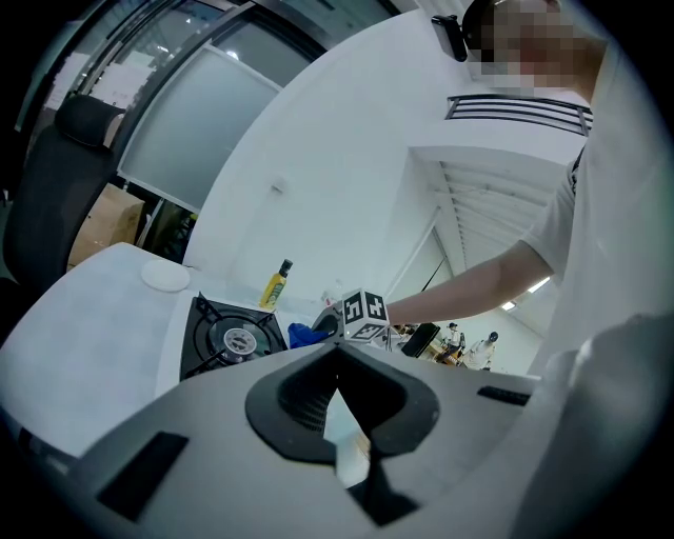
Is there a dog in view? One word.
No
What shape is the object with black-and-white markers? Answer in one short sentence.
It is a cube.
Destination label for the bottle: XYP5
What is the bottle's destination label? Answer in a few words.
XYP5
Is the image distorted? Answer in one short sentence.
Yes, a wide fisheye lens bends the scene and darkens the corners.
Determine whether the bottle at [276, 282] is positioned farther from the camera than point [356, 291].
yes
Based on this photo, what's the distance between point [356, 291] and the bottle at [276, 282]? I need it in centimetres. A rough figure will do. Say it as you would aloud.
thirty-four centimetres
